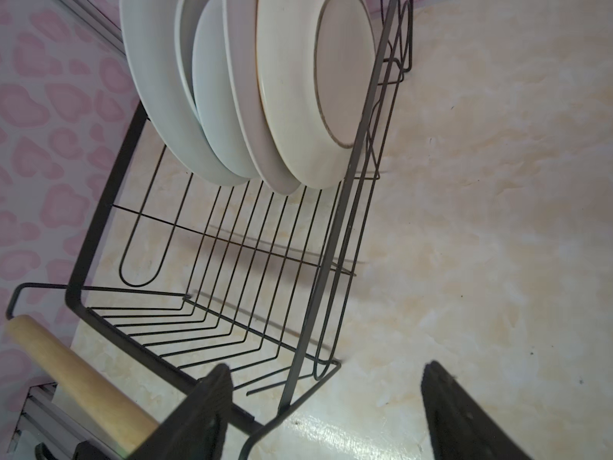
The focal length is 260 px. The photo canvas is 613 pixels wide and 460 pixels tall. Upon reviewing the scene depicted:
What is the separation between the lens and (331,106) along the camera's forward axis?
24.4 centimetres

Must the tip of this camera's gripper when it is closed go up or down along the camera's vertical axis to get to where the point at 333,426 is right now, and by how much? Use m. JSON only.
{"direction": "down", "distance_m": 0.160}

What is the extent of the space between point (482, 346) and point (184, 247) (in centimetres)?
46.2

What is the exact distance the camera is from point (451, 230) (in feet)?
0.937

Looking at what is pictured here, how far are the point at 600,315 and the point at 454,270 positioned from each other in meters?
0.121

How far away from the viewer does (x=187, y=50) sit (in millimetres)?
240

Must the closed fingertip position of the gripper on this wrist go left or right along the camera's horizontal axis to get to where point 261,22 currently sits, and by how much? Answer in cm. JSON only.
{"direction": "left", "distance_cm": 3.7}

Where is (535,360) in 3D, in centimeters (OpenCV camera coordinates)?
(21.4, 11.4, 22.4)

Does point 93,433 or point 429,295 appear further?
point 93,433

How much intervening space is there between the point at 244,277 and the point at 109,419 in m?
0.232

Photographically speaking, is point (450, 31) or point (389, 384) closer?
point (389, 384)

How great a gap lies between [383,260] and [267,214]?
0.630 feet

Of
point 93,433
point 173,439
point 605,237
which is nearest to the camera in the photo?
point 173,439

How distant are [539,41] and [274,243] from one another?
41.1 centimetres

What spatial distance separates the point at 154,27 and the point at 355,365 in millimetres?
362

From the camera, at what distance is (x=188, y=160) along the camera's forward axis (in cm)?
27.0

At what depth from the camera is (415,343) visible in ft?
0.899

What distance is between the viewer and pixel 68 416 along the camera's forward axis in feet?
1.628

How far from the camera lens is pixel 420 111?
1.111 feet

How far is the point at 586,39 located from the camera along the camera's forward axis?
267 millimetres

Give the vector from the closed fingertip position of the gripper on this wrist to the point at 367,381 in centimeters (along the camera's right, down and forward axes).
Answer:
(6.4, 11.0, 19.2)

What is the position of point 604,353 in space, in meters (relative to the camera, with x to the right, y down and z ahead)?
(0.258, 0.100, 0.203)

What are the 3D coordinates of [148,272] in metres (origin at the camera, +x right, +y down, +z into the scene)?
(-0.294, 0.075, 0.504)

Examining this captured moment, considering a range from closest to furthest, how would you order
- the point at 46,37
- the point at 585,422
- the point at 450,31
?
1. the point at 585,422
2. the point at 450,31
3. the point at 46,37

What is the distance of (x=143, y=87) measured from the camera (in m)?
0.229

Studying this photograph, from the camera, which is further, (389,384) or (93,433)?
(93,433)

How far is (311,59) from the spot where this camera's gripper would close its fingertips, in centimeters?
21.2
